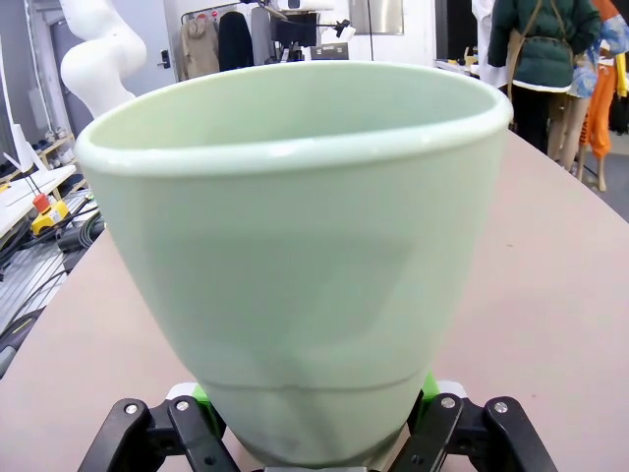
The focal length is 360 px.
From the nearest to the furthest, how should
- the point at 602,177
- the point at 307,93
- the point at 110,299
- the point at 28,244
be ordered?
the point at 307,93 < the point at 110,299 < the point at 28,244 < the point at 602,177

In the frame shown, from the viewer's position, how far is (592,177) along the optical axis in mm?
2213

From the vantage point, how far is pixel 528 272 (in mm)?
245

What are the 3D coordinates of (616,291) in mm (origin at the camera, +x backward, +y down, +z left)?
(-211, 35, -242)

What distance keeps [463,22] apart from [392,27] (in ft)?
2.820

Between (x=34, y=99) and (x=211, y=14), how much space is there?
2.040 metres

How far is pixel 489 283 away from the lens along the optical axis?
242mm

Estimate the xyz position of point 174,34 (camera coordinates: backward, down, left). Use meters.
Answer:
(-3.075, -2.236, 1.478)

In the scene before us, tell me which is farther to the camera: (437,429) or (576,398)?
(576,398)

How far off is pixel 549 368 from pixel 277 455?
0.172 m

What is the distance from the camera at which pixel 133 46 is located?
2.029 ft

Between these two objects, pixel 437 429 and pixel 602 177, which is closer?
pixel 437 429

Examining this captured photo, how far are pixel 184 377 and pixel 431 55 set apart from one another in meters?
4.262

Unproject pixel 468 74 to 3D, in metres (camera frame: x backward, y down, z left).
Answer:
(-2.359, -1.344, -1.184)

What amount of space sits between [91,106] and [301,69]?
0.710 metres

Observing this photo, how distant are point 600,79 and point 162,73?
391.1cm

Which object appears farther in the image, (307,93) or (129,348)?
(129,348)

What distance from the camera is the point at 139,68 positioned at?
0.681 metres

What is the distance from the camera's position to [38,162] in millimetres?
871

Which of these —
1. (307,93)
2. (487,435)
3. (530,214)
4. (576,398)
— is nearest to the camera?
(487,435)

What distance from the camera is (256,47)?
3.315m

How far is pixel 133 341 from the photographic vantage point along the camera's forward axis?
0.740 feet

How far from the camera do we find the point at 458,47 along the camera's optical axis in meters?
3.415
